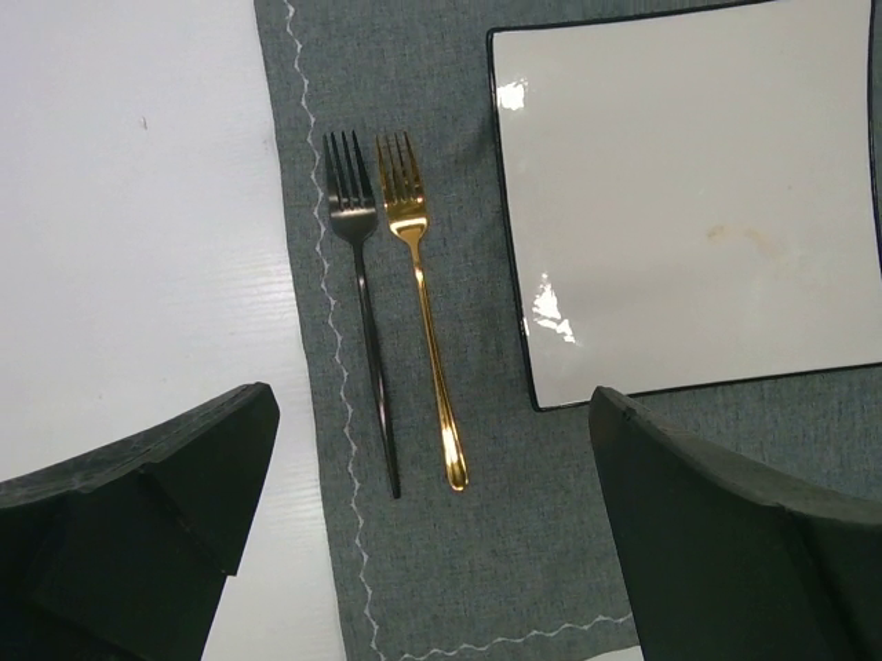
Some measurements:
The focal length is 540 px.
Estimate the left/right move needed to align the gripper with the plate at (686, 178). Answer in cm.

right 14.3cm

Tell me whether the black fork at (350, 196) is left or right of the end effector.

left

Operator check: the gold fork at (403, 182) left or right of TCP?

left

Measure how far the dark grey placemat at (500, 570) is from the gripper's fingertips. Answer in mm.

approx. 230mm

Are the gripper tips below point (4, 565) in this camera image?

no

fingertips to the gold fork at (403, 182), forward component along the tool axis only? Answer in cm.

approx. 19.0cm

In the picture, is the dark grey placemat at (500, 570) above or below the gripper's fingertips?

below

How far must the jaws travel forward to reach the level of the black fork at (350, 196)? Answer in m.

approx. 0.183m

